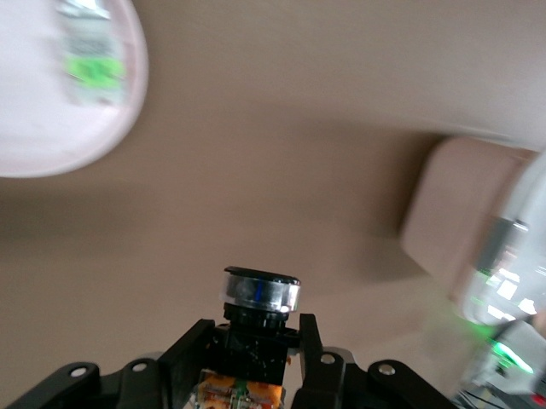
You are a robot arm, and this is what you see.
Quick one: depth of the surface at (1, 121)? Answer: 24.5cm
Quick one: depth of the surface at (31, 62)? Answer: 23.9cm
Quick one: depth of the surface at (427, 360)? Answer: 76.2cm
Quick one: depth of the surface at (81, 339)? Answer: 35.6cm
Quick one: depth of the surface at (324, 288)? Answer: 49.1cm
